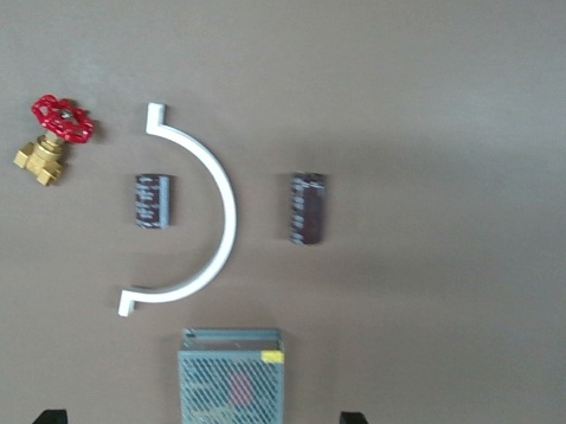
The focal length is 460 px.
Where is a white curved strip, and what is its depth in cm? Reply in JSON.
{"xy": [193, 284], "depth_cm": 43.1}
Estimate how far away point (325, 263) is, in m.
0.444
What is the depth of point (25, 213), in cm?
43.8
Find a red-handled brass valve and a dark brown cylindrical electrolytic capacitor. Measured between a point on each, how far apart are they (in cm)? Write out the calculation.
Red-handled brass valve: pixel (66, 122), depth ≈ 37.6 cm
Dark brown cylindrical electrolytic capacitor: pixel (308, 186), depth ≈ 40.0 cm
Difference in the image plane ≈ 20.8 cm
Depth difference = 40.0 - 37.6 = 2.4 cm
Distance = sqrt(difference in the image plane^2 + depth difference^2) = sqrt(20.8^2 + 2.4^2) = 20.9 cm
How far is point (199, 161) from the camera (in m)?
0.420
